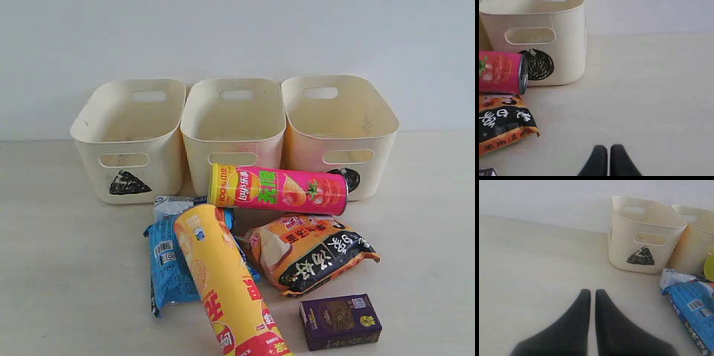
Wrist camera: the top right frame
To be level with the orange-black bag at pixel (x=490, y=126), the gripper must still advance 19.0 centimetres.
